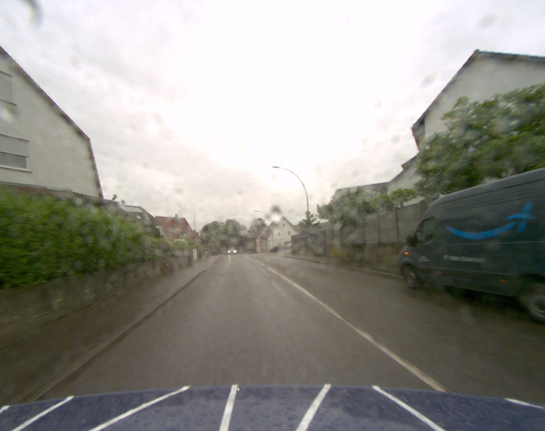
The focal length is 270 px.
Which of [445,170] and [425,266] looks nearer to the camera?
[425,266]

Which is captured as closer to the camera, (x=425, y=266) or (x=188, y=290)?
(x=425, y=266)

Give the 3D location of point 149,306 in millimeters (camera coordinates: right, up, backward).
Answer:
(-3312, -2437, -6748)

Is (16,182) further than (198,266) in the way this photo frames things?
No

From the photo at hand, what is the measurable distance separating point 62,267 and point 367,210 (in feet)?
58.9

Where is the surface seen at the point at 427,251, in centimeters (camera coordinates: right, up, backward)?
(406, -102, -791)

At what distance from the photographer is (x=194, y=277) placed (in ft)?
44.1

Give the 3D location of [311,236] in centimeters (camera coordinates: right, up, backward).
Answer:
(405, -245, -3123)

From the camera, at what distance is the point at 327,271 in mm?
15368

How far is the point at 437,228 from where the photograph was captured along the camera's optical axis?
296 inches

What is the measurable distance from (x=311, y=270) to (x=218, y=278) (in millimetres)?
5881

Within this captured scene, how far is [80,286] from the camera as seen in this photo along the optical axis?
600cm

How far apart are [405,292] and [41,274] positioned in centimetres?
954

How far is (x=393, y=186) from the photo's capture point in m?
24.7

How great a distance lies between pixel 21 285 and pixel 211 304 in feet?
14.5

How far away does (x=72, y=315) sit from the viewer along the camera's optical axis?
215 inches

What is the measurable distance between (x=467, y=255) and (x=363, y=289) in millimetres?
3577

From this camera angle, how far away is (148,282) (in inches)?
426

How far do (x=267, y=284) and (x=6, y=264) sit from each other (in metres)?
8.70

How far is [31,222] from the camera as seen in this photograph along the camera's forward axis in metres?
4.31

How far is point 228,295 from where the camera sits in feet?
29.0

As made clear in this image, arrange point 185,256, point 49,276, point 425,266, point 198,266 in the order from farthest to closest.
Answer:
point 198,266, point 185,256, point 425,266, point 49,276

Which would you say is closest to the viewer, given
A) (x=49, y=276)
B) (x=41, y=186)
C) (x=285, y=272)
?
(x=49, y=276)
